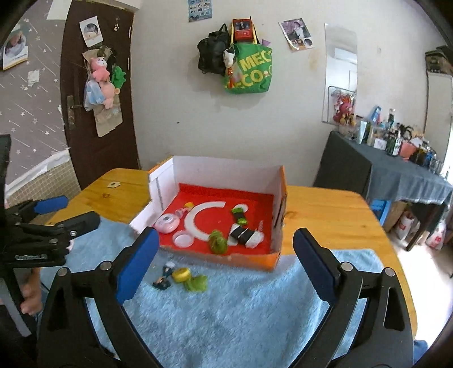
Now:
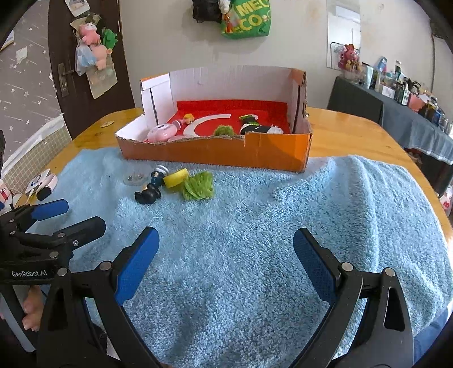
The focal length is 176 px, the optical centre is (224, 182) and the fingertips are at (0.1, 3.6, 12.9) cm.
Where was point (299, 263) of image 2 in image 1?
[257, 335]
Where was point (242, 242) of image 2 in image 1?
[223, 321]
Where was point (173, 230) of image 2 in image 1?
[180, 310]
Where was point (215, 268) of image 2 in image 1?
[207, 334]
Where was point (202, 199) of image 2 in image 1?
[199, 292]
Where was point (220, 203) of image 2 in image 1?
[211, 295]
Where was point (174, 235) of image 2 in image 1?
[181, 314]
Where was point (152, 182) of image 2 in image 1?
[163, 274]
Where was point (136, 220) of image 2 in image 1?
[154, 301]
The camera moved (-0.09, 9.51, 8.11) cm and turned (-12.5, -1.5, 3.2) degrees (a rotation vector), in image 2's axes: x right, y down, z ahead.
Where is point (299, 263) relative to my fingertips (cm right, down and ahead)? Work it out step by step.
Same point in image 1: (257, 335)
Lens distortion: too large to triangulate
Estimated depth ≈ 11.8 cm
Right of the camera ≈ 5.9 cm
Down from the camera ≈ 6.3 cm
Offset = (right, down, depth) - fingertips = (5.9, 6.3, 11.8) - (0.1, 3.6, 12.9) = (5.8, 2.7, -1.1) cm
Between the fingers? no
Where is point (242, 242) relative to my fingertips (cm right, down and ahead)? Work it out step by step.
Same point in image 1: (223, 321)
Lens distortion: too large to triangulate
Estimated depth ≈ 13.8 cm
Right of the camera ≈ 1.5 cm
Down from the camera ≈ 5.0 cm
Offset = (right, down, depth) - fingertips = (1.5, 5.0, 13.8) - (0.1, 3.6, 12.9) = (1.4, 1.4, 0.9) cm
Between the fingers? maybe
